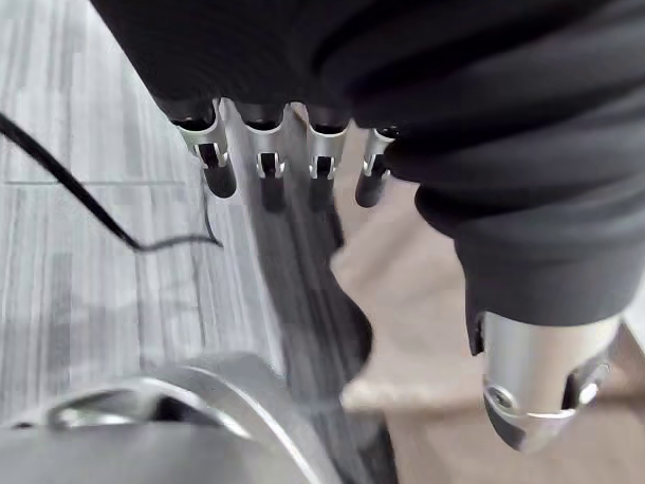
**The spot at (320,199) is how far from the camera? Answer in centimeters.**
around 19.2 cm

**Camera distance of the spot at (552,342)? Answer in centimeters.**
around 6.6 cm

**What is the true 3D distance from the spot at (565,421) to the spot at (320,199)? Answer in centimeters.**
around 14.8 cm

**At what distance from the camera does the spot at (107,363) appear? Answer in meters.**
around 0.507 m

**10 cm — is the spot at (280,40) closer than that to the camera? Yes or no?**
yes

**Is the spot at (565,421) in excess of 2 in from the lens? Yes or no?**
yes

